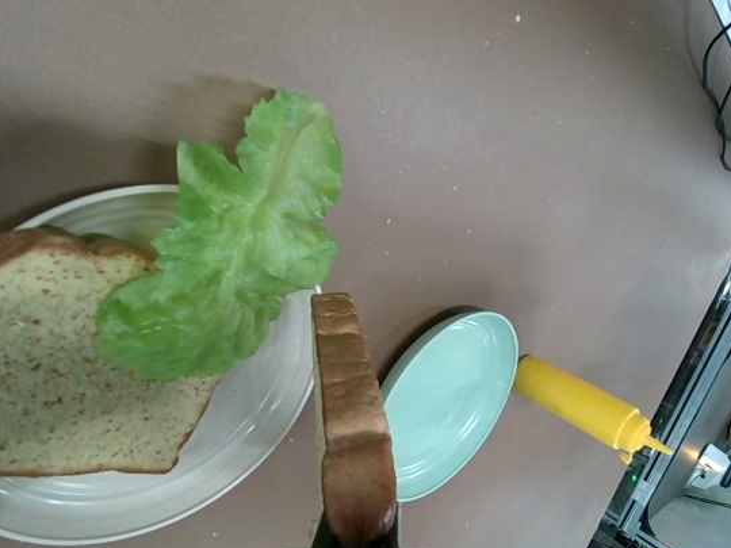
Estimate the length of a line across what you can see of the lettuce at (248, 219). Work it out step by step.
True span ~ 16.0 cm
Opposite edges: (171, 379), (307, 99)
Apparent span = sqrt((307 - 171)**2 + (379 - 99)**2) = 311 px
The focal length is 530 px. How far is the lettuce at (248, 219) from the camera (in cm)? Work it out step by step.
Depth = focal length * true span / apparent span = 530 * 16.0 / 311 = 27.3 cm
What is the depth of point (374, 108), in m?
0.329
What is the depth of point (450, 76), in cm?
36.3
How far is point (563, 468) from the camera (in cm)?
95.5
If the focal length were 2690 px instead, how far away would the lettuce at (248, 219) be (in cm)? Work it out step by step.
Depth = focal length * true span / apparent span = 2690 * 16.0 / 311 = 138.4 cm
